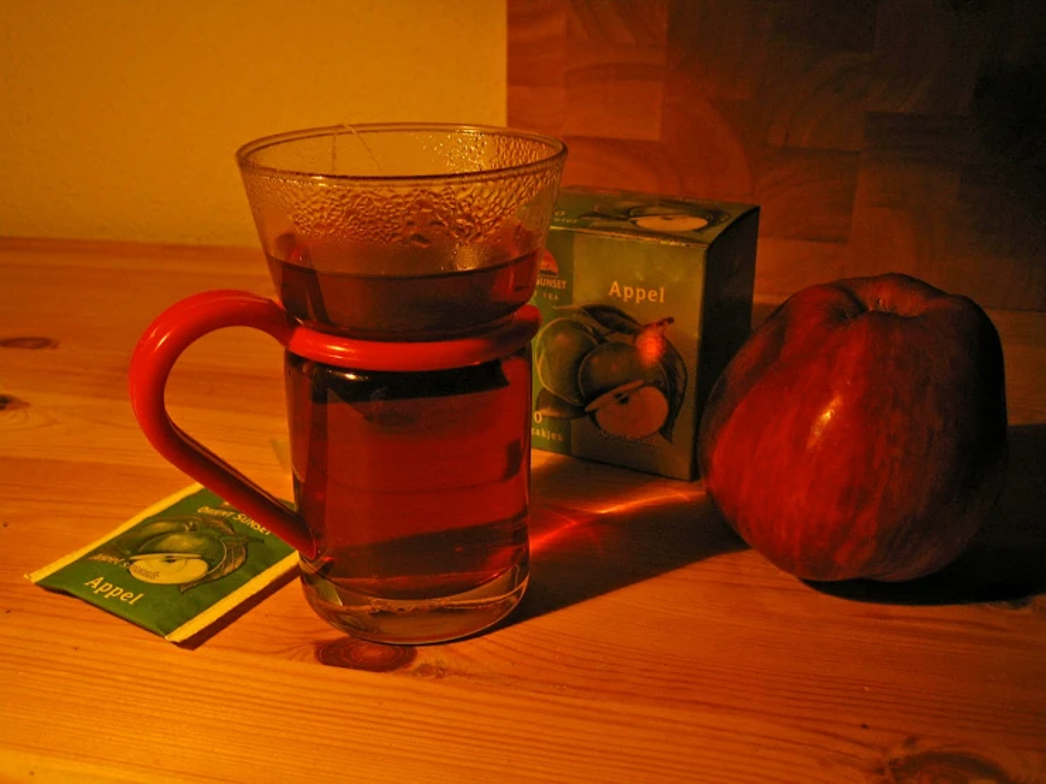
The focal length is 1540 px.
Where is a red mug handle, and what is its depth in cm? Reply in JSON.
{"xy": [179, 440], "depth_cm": 34.6}
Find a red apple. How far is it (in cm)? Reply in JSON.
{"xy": [859, 429], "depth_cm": 36.9}
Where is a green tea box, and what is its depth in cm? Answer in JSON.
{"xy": [639, 324], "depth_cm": 43.1}
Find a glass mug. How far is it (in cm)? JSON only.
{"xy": [389, 367], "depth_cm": 34.3}
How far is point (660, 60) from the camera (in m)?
0.561
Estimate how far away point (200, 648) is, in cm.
37.1
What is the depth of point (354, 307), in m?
0.344
